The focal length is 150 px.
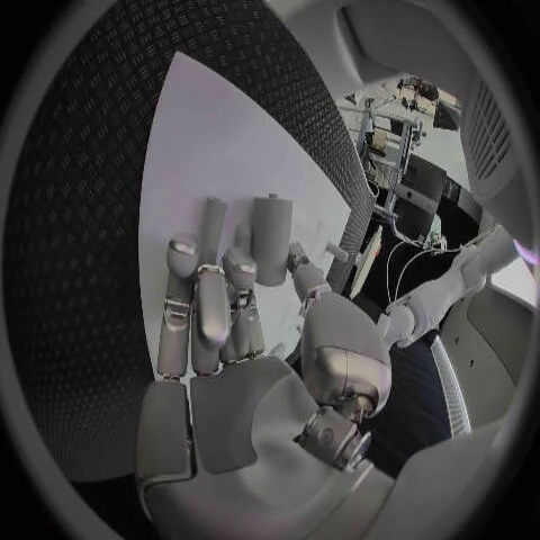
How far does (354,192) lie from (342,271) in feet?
0.855

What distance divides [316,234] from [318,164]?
0.293ft

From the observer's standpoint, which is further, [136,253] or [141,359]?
[141,359]

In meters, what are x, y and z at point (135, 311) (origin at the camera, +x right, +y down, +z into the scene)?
(-0.105, 0.027, 0.092)

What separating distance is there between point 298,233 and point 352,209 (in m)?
0.252

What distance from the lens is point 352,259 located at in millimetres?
579

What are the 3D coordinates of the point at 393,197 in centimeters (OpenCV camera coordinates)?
(96.3, -43.4, 85.2)

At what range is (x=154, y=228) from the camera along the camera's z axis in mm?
81

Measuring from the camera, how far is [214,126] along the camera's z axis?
8.0 centimetres

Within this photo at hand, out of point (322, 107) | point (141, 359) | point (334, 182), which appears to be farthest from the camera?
point (334, 182)

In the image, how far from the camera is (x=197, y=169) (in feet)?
0.281

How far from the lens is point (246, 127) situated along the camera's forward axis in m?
0.096

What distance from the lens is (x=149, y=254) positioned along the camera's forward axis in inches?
3.28

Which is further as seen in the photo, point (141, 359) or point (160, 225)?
point (141, 359)

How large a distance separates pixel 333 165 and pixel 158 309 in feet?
0.888

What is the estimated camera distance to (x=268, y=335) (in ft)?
0.868

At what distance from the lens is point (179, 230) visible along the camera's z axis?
93mm

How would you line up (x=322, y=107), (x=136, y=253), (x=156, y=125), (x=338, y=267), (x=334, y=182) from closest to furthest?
(x=156, y=125)
(x=136, y=253)
(x=322, y=107)
(x=334, y=182)
(x=338, y=267)

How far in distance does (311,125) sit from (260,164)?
8.6cm

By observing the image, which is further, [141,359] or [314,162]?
[314,162]

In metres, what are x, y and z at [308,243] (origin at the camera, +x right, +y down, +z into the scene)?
(0.066, -0.031, 0.225)

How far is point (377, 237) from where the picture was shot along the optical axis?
1.124 meters

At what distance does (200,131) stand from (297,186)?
115mm
